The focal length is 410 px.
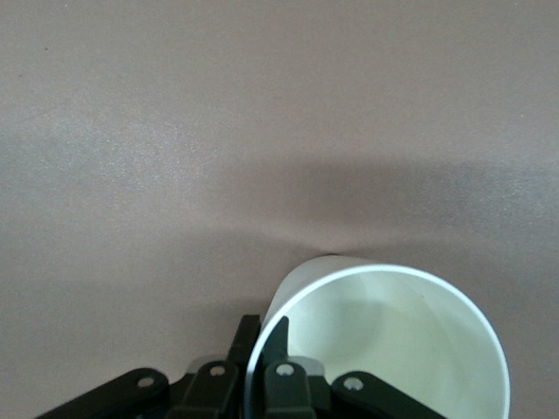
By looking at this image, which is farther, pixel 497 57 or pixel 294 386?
pixel 497 57

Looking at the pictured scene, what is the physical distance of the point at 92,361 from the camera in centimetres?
20.3

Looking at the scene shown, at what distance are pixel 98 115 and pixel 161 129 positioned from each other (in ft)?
0.099

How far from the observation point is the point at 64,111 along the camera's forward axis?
0.194 meters

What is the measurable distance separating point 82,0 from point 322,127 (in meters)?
0.127

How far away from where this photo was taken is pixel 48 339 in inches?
7.98

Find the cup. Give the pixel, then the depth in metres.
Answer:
(400, 353), 0.187 metres

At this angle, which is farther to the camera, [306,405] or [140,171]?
[140,171]

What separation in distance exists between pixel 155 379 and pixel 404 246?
0.427 ft

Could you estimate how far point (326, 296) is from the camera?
202 millimetres

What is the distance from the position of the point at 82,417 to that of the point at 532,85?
0.729ft

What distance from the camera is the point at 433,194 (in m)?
0.197

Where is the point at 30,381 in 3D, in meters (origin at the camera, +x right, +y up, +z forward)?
(-0.122, -0.084, 0.204)

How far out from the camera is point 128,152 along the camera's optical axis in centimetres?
19.5

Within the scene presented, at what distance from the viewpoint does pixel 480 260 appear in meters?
0.199

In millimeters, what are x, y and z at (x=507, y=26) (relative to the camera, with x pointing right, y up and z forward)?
(109, 87, 190)

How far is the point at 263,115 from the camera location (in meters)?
0.194

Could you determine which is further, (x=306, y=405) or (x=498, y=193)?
(x=498, y=193)
